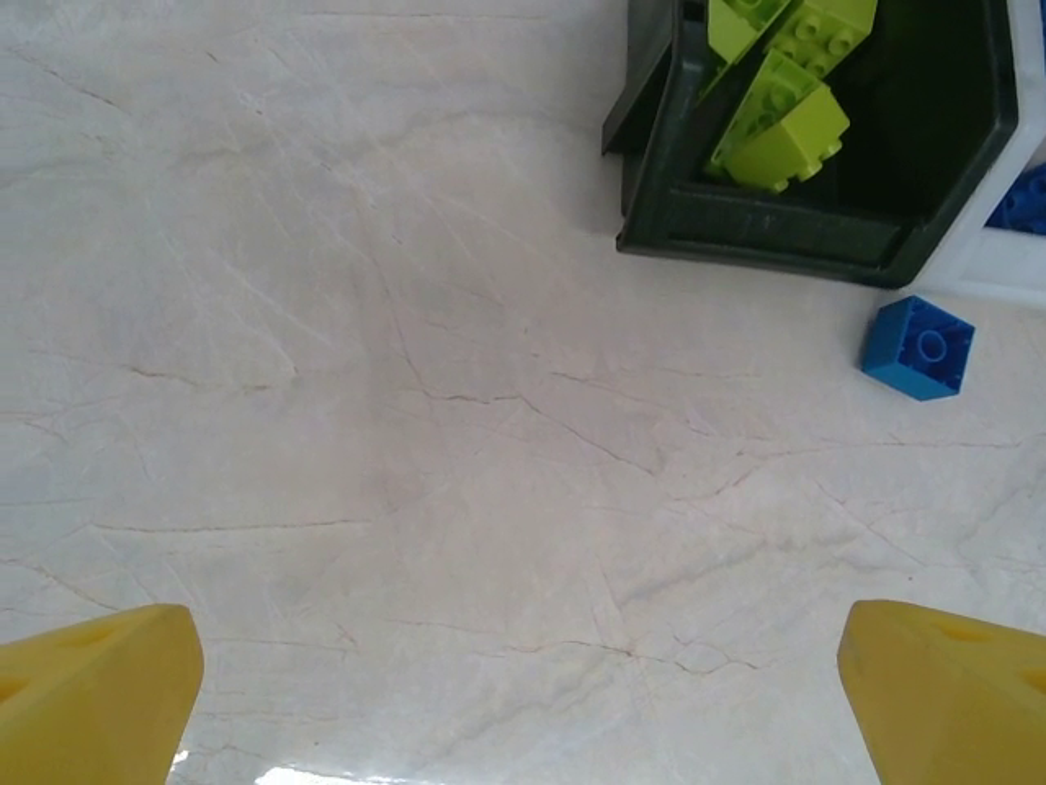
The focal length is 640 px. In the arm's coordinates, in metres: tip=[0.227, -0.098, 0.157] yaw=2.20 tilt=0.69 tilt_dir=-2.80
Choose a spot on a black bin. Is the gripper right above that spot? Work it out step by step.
Black bin: at (927, 89)
Spot straight below the gripper: (425, 571)
Error right in the image ~ 0.174 m
Error up in the image ~ 0.171 m
Image right, in the arm's axes = (cos(yaw), sin(yaw)) = (cos(2.20), sin(2.20)) = (-0.589, 0.808)
Image up, in the arm's axes = (-sin(yaw), cos(yaw)) = (-0.808, -0.589)
Move = error right * image right + error up * image up = 0.174 * (-0.589, 0.808) + 0.171 * (-0.808, -0.589) = (-0.241, 0.040) m
New position = tip + move = (0.227, -0.098) + (-0.241, 0.040) = (-0.014, -0.058) m
Length of the move = sqrt((-0.241)**2 + 0.040**2) = 0.244 m
Lined up (within 0.02 m)? 0.244 >= 0.02, so no
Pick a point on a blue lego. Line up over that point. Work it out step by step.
Blue lego: at (917, 350)
Spot straight below the gripper: (425, 571)
Error right in the image ~ 0.191 m
Error up in the image ~ 0.082 m
Image right, in the arm's axes = (cos(yaw), sin(yaw)) = (cos(2.20), sin(2.20)) = (-0.589, 0.808)
Image up, in the arm's axes = (-sin(yaw), cos(yaw)) = (-0.808, -0.589)
Move = error right * image right + error up * image up = 0.191 * (-0.589, 0.808) + 0.082 * (-0.808, -0.589) = (-0.179, 0.106) m
New position = tip + move = (0.227, -0.098) + (-0.179, 0.106) = (0.048, 0.008) m
Length of the move = sqrt((-0.179)**2 + 0.106**2) = 0.208 m
Already lined up (within 0.02 m)? 0.208 >= 0.02, so no
